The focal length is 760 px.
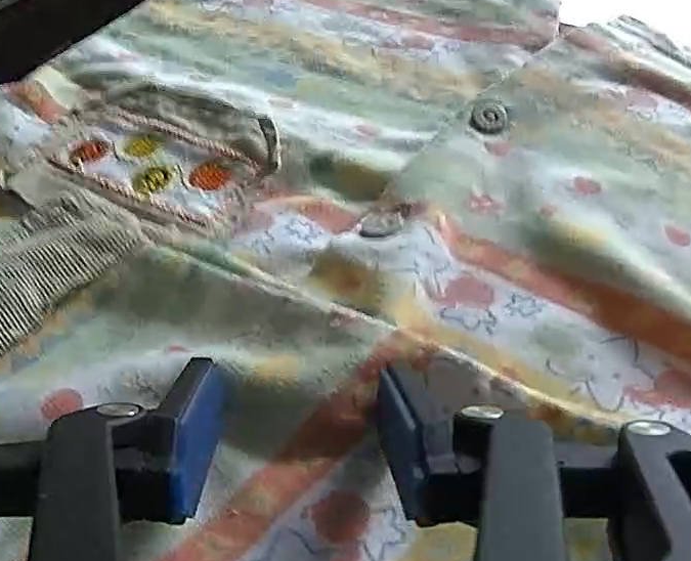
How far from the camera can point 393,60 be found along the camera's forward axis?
0.296m

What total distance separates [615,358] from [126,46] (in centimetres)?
22.3

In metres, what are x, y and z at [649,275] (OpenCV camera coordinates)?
(0.089, 0.000, 0.211)

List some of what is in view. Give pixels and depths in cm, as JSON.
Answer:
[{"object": "little shirt", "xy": [553, 204], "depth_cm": 23.4}, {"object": "small pocket", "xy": [164, 162], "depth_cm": 24.7}]

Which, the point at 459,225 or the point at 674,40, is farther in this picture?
the point at 674,40

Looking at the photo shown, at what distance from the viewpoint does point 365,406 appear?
0.546 feet

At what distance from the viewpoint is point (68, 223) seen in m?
0.208

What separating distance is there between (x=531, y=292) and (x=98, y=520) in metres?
0.159

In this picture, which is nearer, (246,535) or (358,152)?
(246,535)

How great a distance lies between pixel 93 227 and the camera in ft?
0.676

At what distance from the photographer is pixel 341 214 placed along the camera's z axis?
0.232 meters

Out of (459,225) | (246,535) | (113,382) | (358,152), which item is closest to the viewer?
(246,535)

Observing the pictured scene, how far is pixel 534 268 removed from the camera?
0.712ft

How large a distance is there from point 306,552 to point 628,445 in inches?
3.14

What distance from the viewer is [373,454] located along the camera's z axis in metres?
0.161

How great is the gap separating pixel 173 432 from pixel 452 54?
238 mm

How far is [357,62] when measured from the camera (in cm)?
29.5

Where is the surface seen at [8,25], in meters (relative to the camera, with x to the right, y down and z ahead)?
(-0.153, -0.114, 0.309)
